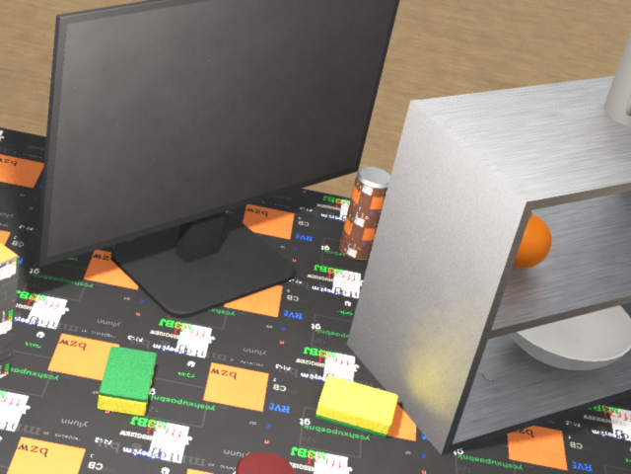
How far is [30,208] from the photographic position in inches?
70.48

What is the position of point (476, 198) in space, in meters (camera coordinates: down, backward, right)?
(-0.042, -1.395, 0.179)

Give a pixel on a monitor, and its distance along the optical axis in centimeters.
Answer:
(201, 132), 159.9 centimeters

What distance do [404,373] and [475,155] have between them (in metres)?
0.323

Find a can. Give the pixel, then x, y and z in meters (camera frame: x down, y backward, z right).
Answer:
(364,212), at (-0.034, -1.790, 0.070)

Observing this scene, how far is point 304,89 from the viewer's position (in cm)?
168.7

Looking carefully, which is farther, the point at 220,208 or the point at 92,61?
the point at 220,208

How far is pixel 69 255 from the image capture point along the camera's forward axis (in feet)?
5.117

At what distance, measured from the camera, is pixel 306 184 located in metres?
1.805

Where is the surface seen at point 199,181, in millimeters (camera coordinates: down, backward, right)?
(-73, -1647, -152)

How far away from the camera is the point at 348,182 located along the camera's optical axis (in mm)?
3334

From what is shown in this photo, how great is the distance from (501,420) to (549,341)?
197mm

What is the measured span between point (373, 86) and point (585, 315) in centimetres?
44.2

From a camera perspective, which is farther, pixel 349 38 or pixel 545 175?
pixel 349 38

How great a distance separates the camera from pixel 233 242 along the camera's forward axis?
1800 millimetres

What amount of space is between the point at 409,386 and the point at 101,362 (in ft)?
1.258

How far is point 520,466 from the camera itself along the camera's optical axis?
5.047 feet

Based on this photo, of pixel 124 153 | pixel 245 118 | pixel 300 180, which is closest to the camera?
pixel 124 153

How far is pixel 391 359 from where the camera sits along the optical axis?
5.207ft
